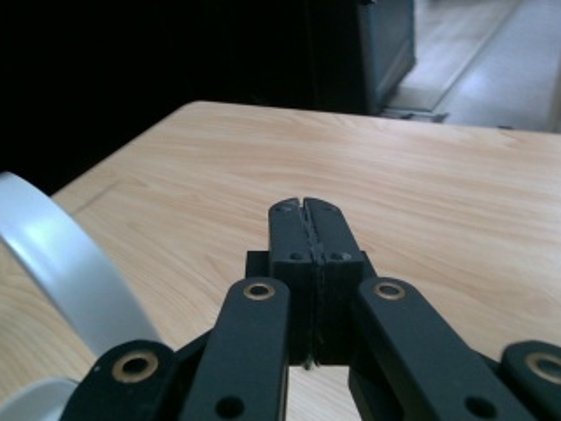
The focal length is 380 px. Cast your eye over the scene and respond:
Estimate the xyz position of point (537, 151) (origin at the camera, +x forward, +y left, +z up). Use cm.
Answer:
(32.5, -21.7, 5.0)

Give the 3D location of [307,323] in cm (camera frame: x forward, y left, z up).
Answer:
(8.3, -0.6, -2.4)

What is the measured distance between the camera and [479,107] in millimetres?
1542

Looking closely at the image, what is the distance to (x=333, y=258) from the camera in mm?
82

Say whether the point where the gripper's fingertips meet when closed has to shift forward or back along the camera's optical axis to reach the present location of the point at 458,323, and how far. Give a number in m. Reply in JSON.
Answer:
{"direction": "forward", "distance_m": 0.113}

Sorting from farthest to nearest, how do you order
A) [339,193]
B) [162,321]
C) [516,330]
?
[339,193]
[162,321]
[516,330]

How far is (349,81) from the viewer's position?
4.529 feet

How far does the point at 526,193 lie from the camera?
29.1 centimetres

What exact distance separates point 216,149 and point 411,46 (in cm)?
170.7

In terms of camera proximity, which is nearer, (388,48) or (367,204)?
(367,204)

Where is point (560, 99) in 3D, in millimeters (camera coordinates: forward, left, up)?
(1230, -893, 356)

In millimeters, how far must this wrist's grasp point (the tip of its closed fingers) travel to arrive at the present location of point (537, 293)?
191

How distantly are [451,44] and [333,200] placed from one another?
2.126 m

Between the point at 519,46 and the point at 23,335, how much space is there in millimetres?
2265

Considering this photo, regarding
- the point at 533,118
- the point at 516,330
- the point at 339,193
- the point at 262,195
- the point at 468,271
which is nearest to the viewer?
the point at 516,330

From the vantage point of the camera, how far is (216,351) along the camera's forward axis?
0.056m

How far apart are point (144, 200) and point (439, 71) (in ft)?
6.056

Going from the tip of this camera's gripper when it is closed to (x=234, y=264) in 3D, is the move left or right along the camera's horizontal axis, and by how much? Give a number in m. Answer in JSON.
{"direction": "left", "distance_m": 0.044}

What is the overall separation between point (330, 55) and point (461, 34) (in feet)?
4.140

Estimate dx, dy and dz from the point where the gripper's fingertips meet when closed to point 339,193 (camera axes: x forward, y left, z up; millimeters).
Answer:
(231, -46, 21)

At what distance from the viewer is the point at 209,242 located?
0.334 meters

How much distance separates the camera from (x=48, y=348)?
11.22 inches

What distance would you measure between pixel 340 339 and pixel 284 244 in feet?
0.078

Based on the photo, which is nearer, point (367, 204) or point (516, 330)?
point (516, 330)

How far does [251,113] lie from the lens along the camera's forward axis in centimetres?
52.0

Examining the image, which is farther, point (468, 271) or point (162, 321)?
point (162, 321)

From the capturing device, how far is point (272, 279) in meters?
0.076
